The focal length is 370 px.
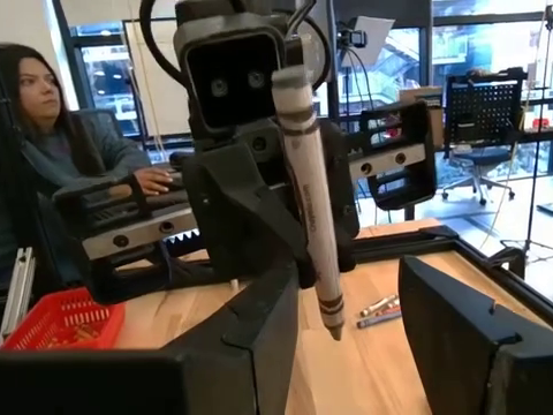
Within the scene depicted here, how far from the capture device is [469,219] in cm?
302.0

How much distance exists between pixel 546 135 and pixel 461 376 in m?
2.741

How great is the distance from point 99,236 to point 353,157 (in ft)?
0.410

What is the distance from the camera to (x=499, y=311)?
0.217ft

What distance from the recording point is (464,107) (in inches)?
80.67

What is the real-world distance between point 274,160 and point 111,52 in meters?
3.640

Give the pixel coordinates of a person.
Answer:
(47, 150)

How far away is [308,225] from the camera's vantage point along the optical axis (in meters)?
0.109

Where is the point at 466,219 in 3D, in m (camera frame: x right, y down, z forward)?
(1.623, 0.104, 3.028)

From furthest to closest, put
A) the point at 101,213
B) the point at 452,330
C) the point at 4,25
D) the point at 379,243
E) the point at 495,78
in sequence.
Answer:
the point at 4,25 → the point at 495,78 → the point at 379,243 → the point at 101,213 → the point at 452,330

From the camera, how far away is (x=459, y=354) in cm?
6.6

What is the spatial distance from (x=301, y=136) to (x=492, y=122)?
2.421m

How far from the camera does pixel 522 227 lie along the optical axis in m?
2.729

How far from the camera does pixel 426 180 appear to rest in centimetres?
20.1

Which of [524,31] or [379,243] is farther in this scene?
[524,31]

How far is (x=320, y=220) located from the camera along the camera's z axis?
108 millimetres

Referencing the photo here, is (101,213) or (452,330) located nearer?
(452,330)

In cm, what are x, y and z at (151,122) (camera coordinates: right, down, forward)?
(-98.6, -67.7, 310.8)
